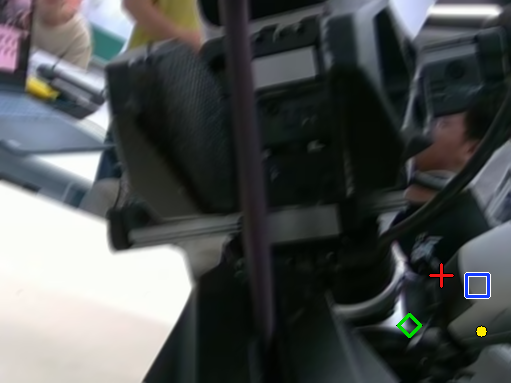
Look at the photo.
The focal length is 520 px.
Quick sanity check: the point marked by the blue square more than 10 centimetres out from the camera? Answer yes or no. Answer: Yes.
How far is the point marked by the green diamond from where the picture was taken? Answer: The camera is separated from the point marked by the green diamond by 31.6 centimetres.
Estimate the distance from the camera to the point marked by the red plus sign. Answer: The distance from the camera to the point marked by the red plus sign is 33.3 centimetres.
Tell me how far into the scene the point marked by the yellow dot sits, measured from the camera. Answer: The depth of the point marked by the yellow dot is 29.5 centimetres.
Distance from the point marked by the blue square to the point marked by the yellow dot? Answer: The actual distance between the point marked by the yellow dot and the point marked by the blue square is close to 2.5 centimetres.
